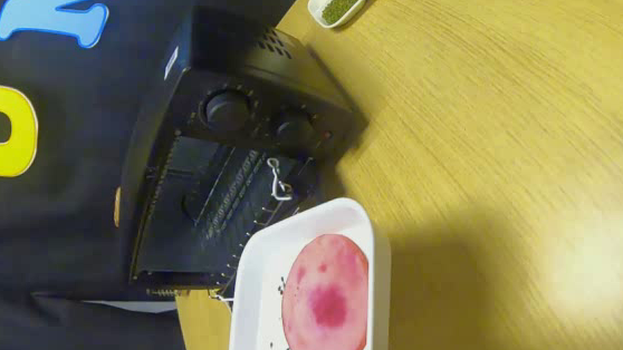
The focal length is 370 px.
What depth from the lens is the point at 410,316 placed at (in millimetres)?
262

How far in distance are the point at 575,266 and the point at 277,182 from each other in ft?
0.886

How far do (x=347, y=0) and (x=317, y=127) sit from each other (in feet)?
0.819

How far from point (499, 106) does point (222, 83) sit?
0.209 m

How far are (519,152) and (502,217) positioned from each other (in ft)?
0.178

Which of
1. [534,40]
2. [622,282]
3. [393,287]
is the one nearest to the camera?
[622,282]

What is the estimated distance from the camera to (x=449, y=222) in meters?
0.256

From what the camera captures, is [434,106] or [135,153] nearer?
[434,106]

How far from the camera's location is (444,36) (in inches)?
12.21

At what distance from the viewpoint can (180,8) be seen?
25.11 inches

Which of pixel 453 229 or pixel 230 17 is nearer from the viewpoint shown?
pixel 453 229

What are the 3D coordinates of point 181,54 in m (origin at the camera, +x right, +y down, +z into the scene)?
(-0.116, -0.125, 0.292)

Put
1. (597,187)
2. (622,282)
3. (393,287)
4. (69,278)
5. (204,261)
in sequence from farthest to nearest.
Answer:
(69,278) > (204,261) > (393,287) > (597,187) > (622,282)

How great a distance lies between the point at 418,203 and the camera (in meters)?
0.288

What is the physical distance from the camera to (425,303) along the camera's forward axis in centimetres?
25.3

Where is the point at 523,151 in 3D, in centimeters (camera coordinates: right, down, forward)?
(14.0, -2.4, 21.8)

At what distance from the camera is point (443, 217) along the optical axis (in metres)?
0.262

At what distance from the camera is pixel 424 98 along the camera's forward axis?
31.2 centimetres

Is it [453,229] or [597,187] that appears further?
[453,229]

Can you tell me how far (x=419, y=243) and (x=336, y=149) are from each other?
0.168 metres

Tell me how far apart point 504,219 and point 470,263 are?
44 millimetres

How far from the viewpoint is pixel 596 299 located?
0.485 ft

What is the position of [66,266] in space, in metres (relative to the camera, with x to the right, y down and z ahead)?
(-0.806, 0.275, 0.951)
